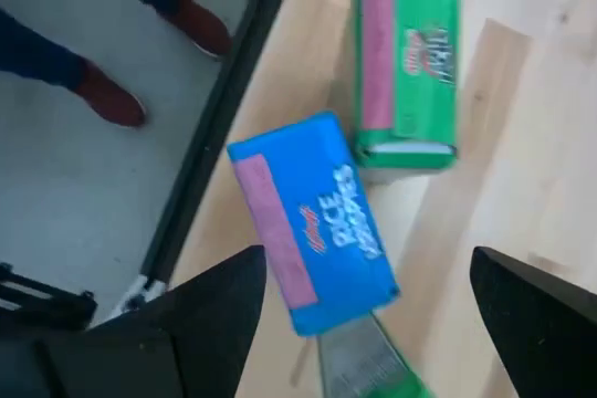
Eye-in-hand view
A hand reaching in from which edge of the photo is less likely to knock the green box at (407, 79), left or right?
1: right
2: left
Answer: 2
Which side should I shove the green box at (407, 79) from, left or right, so it slides out of the frame across the more distant side edge?
1: left
2: right
Answer: 2
